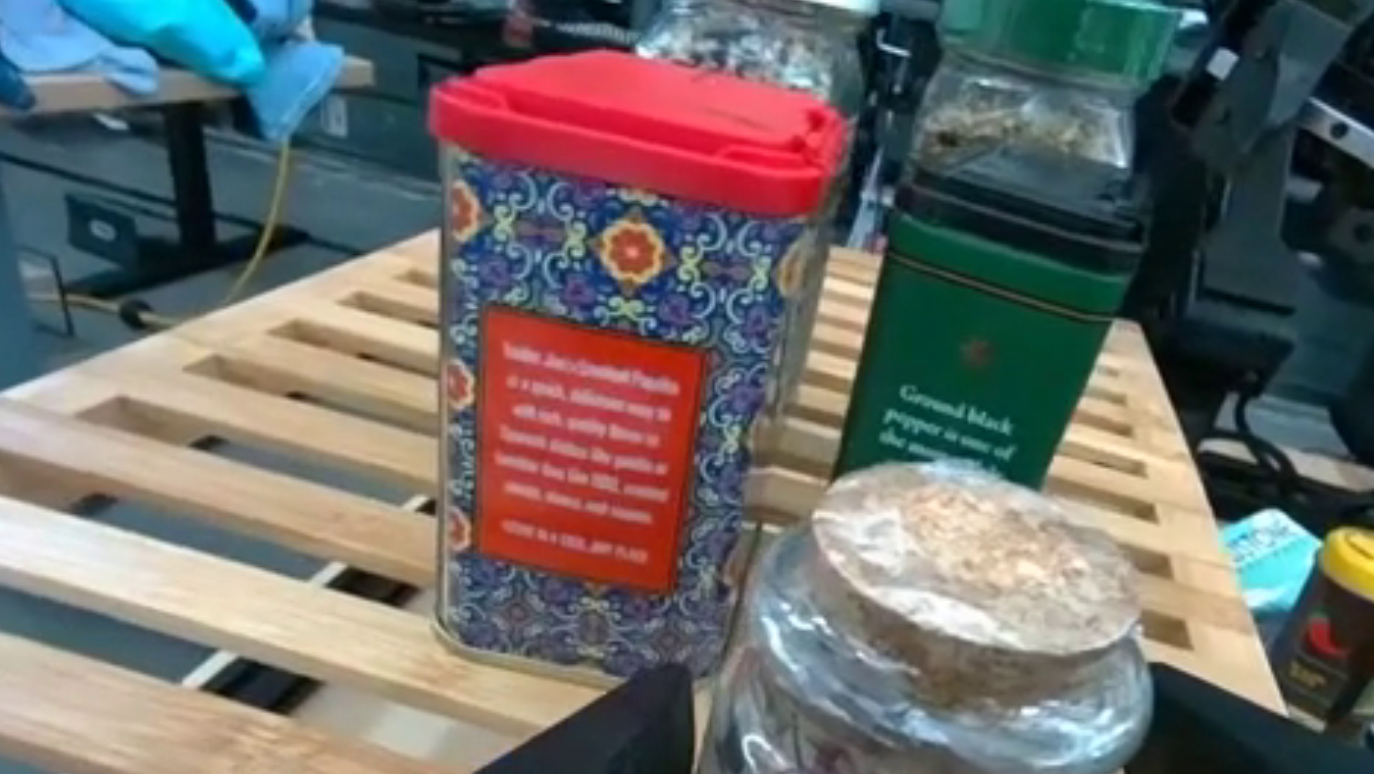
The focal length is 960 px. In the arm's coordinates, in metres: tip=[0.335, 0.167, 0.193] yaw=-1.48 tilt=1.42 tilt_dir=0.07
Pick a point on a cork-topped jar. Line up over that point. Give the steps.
Cork-topped jar: at (928, 757)
Spot straight below the gripper: (890, 696)
Error right in the image ≈ -0.003 m
Error up in the image ≈ -0.029 m
Image right, in the arm's axes = (cos(yaw), sin(yaw)) = (cos(-1.48), sin(-1.48)) = (0.091, -0.996)
Image up, in the arm's axes = (-sin(yaw), cos(yaw)) = (0.996, 0.091)
Move = error right × image right + error up × image up = -0.003 × (0.091, -0.996) + (-0.029) × (0.996, 0.091) = (-0.029, 0.000) m
Goal = tip + move = (0.335, 0.167) + (-0.029, 0.000) = (0.306, 0.167) m
Distance to move = √((-0.029)² + 0.000²) = 0.029 m
Lined up to begin with (within 0.02 m)? 0.029 ≥ 0.02, so no
